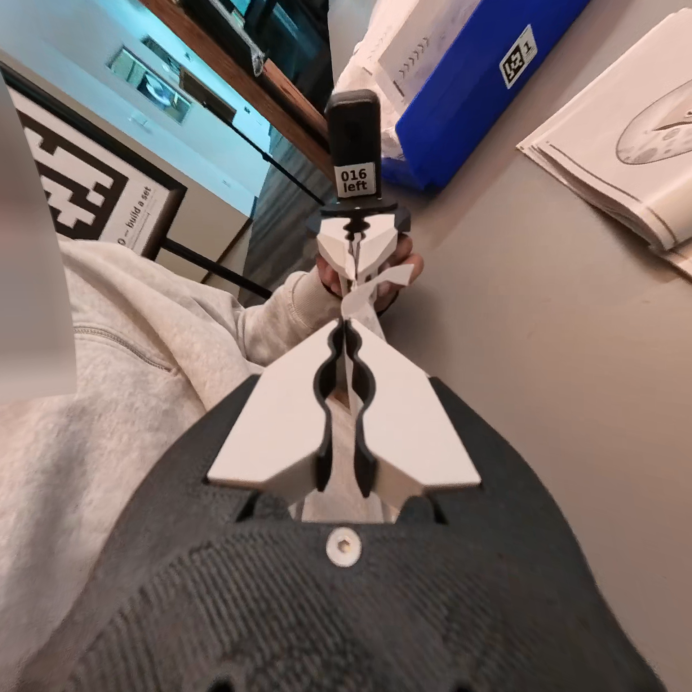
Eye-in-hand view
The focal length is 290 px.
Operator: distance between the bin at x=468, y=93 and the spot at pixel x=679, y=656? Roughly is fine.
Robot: The distance from the bin at x=468, y=93 to the spot at pixel x=679, y=656 is 17 inches.
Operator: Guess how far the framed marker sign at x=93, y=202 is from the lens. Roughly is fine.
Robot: The scene depth at the framed marker sign at x=93, y=202 is 20 inches.
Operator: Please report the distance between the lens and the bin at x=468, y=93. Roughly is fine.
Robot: In camera coordinates, the bin at x=468, y=93 has a depth of 12 inches.
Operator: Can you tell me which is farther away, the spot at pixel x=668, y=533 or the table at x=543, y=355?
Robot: Out of the spot at pixel x=668, y=533 and the table at x=543, y=355, the one further from the camera is the table at x=543, y=355.
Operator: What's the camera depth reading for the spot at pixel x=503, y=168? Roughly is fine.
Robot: Measured from the camera, the spot at pixel x=503, y=168 is 12 inches away.
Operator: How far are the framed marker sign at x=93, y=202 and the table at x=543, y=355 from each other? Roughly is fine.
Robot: The distance from the framed marker sign at x=93, y=202 to the table at x=543, y=355 is 28 inches.
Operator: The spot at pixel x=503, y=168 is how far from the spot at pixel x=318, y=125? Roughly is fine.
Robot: The spot at pixel x=503, y=168 lies at a distance from the spot at pixel x=318, y=125 of about 65 inches.
